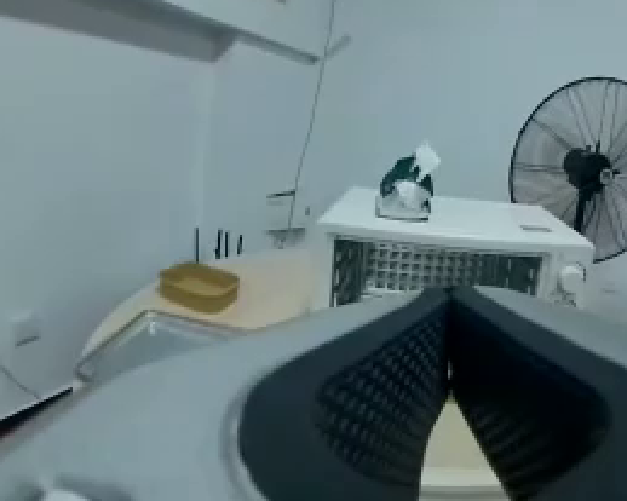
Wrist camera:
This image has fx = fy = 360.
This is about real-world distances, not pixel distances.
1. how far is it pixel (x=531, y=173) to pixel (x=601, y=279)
about 95 centimetres
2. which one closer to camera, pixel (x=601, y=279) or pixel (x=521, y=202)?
pixel (x=521, y=202)
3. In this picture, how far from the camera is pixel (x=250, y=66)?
about 164 centimetres
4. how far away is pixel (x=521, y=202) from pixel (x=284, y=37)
about 138 centimetres
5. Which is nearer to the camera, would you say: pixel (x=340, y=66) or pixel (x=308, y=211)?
pixel (x=340, y=66)
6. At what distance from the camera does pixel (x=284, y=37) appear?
about 166 centimetres
